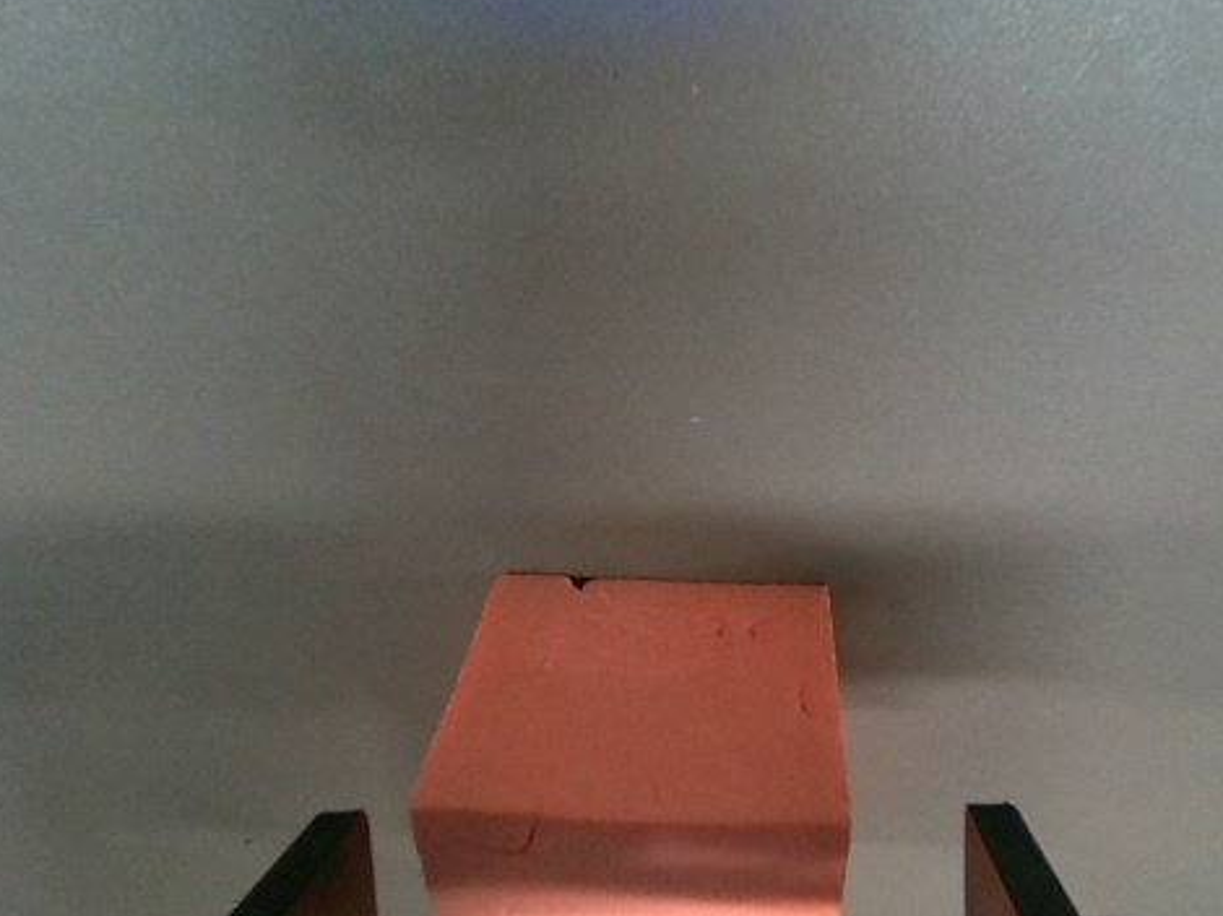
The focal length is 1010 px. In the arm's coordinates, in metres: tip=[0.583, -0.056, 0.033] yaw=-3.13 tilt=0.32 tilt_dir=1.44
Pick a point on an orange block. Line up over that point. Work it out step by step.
Orange block: pixel (631, 802)
Spot straight below the gripper: (671, 828)
Offset right in the picture: about -0.004 m
Offset up in the picture: about 0.014 m
Picture right, in the arm's axes = (cos(yaw), sin(yaw)) = (cos(-3.13), sin(-3.13)) = (-1.000, -0.012)
Picture up, in the arm's axes = (-sin(yaw), cos(yaw)) = (0.012, -1.000)
Move = offset right * picture right + offset up * picture up = -0.004 * (-1.000, -0.012) + 0.014 * (0.012, -1.000) = (0.004, -0.014) m
Target = tip + move = (0.583, -0.056) + (0.004, -0.014) = (0.587, -0.070) m
Length of the move = sqrt(0.004^2 + (-0.014)^2) = 0.015 m
Lined up to begin with (within 0.02 m)? 0.015 < 0.02, so yes
